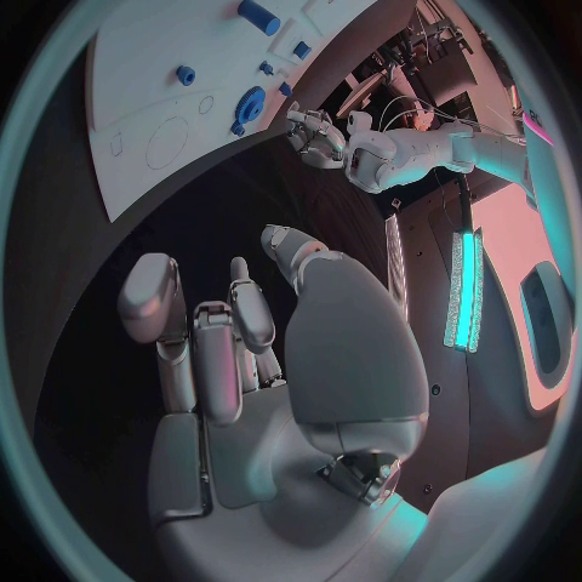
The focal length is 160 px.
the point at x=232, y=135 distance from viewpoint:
25.3 cm
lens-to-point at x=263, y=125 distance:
32.5 cm
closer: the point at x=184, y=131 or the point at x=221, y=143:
the point at x=184, y=131
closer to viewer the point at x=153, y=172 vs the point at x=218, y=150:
the point at x=153, y=172
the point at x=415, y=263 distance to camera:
187.6 cm
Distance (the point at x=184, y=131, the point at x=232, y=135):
13.4 cm
